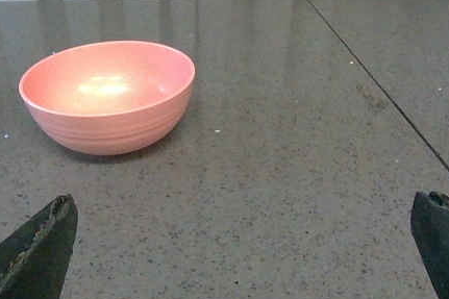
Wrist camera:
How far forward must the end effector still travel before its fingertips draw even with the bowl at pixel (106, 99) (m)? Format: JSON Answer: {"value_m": 0.257}
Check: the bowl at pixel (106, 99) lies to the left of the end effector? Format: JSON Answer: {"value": true}
